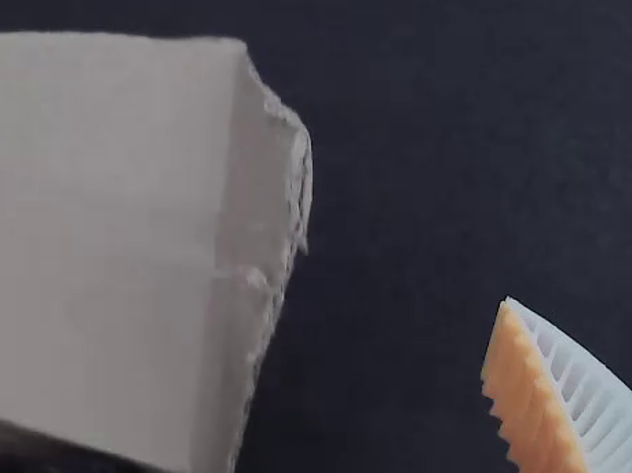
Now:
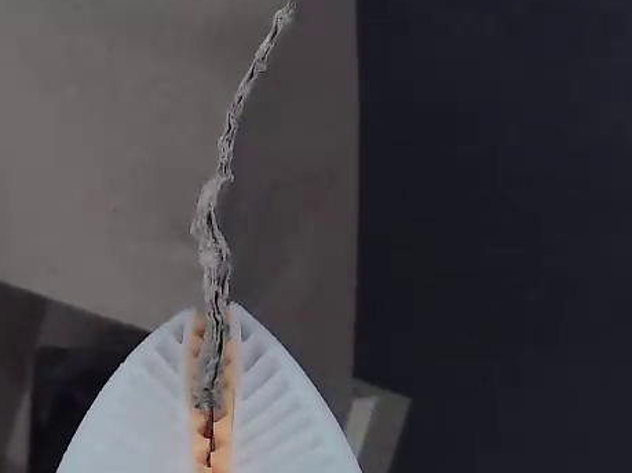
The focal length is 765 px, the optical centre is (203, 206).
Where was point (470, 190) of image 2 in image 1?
[321, 303]
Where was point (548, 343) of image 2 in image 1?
[401, 435]
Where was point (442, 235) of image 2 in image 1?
[295, 345]
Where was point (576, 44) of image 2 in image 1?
[426, 162]
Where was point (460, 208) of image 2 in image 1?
[312, 319]
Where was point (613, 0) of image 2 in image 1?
[465, 117]
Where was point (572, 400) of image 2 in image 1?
out of view
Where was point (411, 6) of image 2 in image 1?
hidden
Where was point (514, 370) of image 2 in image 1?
[369, 461]
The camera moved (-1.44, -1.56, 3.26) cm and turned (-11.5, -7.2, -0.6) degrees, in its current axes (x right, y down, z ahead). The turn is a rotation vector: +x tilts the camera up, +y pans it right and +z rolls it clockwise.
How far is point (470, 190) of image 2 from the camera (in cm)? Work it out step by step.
Match in image 1: (321, 303)
Lens distortion: too large to triangulate
Depth by eye ~ 28.5 cm
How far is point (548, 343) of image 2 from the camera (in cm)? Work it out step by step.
Match in image 1: (401, 435)
Lens distortion: too large to triangulate
Depth by eye ~ 25.7 cm
